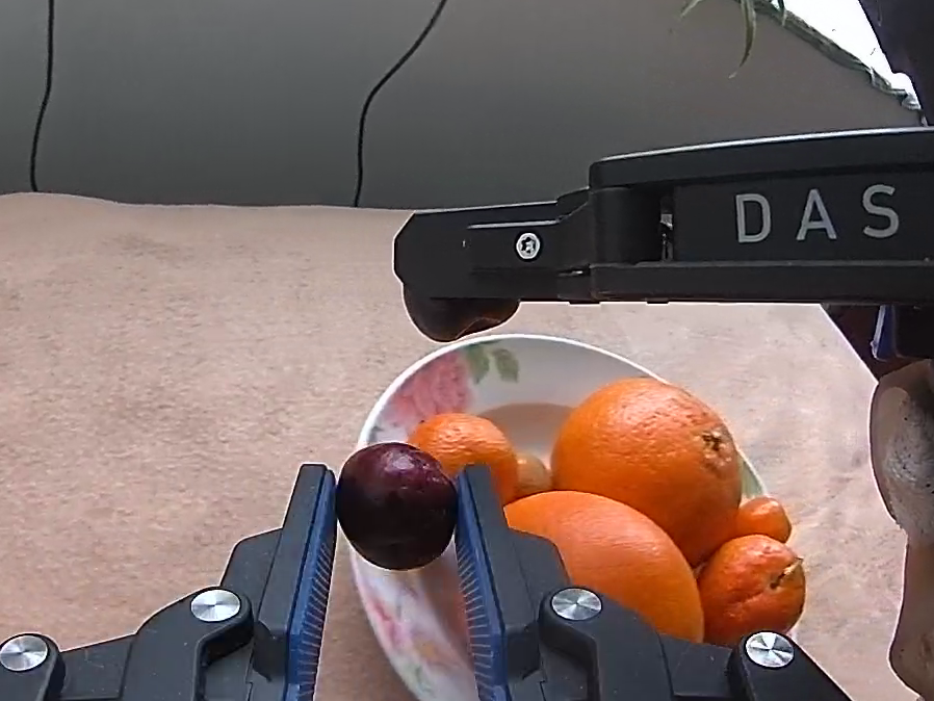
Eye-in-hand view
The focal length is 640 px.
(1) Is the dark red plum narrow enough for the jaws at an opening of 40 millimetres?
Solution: yes
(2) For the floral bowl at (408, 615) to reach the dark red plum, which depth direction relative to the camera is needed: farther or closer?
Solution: closer
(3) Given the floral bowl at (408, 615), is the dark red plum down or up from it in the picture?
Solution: up
